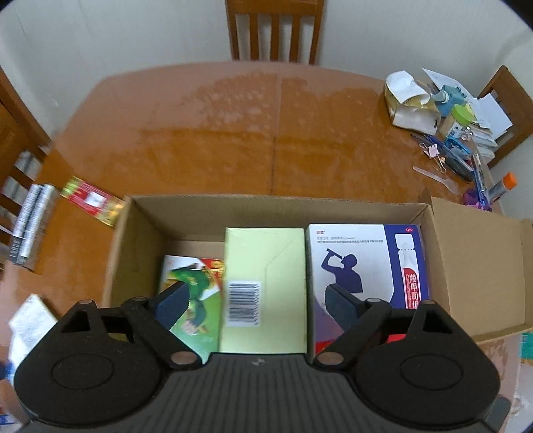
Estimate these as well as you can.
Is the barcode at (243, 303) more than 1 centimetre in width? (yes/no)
yes

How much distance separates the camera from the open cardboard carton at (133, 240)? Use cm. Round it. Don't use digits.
twenty centimetres

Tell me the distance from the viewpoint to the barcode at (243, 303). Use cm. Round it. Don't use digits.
eighteen centimetres

